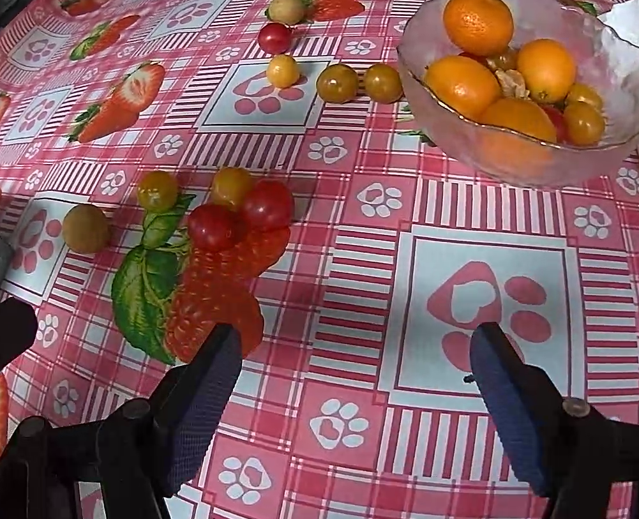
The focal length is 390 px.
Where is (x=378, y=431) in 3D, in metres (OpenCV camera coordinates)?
(0.019, 0.059, 0.124)

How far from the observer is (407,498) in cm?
11.2

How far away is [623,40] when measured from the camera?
5.02 inches

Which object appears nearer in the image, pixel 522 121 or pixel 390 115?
pixel 522 121

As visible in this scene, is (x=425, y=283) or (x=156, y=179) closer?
(x=425, y=283)

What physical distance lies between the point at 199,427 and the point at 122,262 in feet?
0.400

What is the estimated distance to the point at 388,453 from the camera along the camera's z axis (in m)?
0.120

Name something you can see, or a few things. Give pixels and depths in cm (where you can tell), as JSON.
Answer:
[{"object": "glass bowl", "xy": [606, 74]}, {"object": "brown round fruit", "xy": [88, 228], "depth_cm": 16.9}]

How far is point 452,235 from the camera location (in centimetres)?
15.3

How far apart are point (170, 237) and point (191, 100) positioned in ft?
0.343

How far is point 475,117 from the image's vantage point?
5.91 inches

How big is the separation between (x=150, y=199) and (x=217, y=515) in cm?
14.0

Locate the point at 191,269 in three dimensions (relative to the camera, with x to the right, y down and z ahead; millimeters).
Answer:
(-57, 5, 169)

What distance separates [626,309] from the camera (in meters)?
0.121

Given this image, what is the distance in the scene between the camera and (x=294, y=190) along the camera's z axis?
178 mm

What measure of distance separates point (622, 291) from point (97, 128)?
1.061 feet

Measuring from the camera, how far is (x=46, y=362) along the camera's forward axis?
6.32 inches

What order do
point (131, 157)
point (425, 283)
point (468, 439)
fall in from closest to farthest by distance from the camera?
point (468, 439), point (425, 283), point (131, 157)
